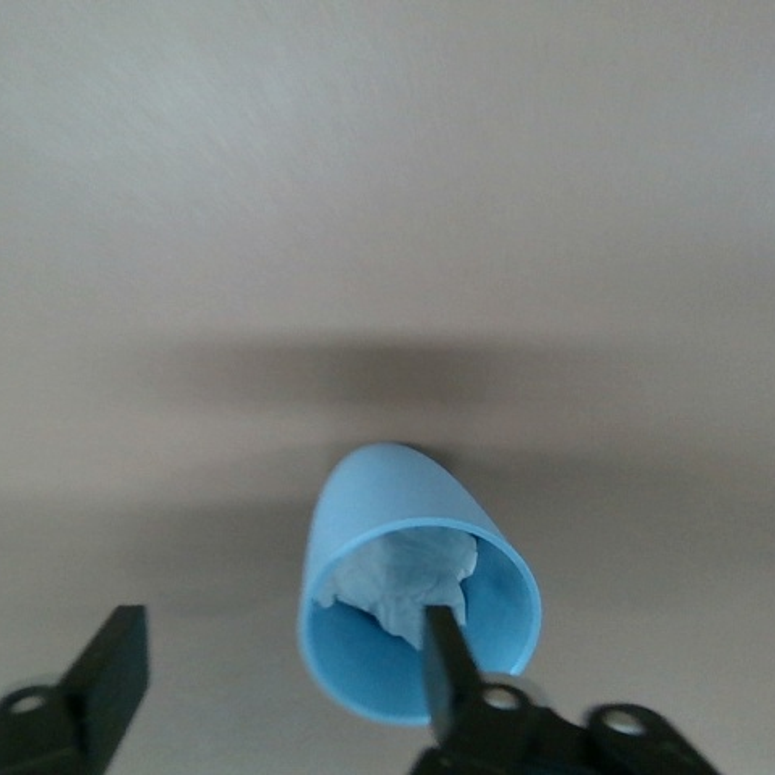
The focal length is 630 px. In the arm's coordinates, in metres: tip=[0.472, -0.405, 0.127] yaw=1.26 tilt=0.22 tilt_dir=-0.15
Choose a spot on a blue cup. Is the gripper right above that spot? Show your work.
Blue cup: pixel (385, 488)
Going straight down, the gripper lands at: (290, 439)
Offset right in the image ≈ 0.036 m
Offset up in the image ≈ 0.005 m (measured in the arm's xy plane; from this camera angle, the point appears below the landing spot)
Image right, in the arm's axes = (cos(yaw), sin(yaw)) = (cos(1.26), sin(1.26)) = (0.306, 0.952)
Image up, in the arm's axes = (-sin(yaw), cos(yaw)) = (-0.952, 0.306)
Move = offset right × image right + offset up × image up = 0.036 × (0.306, 0.952) + 0.005 × (-0.952, 0.306) = (0.006, 0.036) m
Target = tip + move = (0.472, -0.405) + (0.006, 0.036) = (0.478, -0.369) m
Length of the move = √(0.006² + 0.036²) = 0.036 m
Lined up (within 0.02 m)? 0.036 ≥ 0.02, so no
